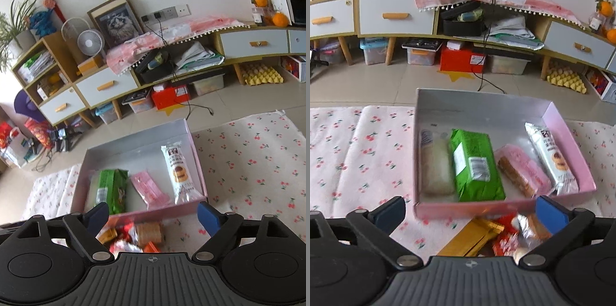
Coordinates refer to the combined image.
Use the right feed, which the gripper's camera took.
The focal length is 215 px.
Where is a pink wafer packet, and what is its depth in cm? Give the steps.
Position in the image: (523, 170)
Edge pixels: (511, 181), (534, 160)
Size in pixels = √((534 − 511)² + (181 − 160)²) = 31 px
Real size ≈ 4.4 cm
Distance = focal length × real size ÷ size in pixels = 215 × 4.4 ÷ 31 = 30.5 cm
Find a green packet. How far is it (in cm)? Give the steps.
Position in the image: (475, 165)
Edge pixels: (455, 167), (495, 162)
Size in pixels = √((495 − 455)² + (167 − 162)²) = 40 px
Real size ≈ 5.0 cm
Distance = focal length × real size ÷ size in pixels = 215 × 5.0 ÷ 40 = 26.9 cm
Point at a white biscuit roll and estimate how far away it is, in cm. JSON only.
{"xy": [551, 153], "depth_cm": 31.7}
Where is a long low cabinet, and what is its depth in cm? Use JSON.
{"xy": [398, 16], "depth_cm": 78.8}
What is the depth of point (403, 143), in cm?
31.0
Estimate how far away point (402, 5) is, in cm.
75.9
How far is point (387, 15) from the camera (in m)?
0.775
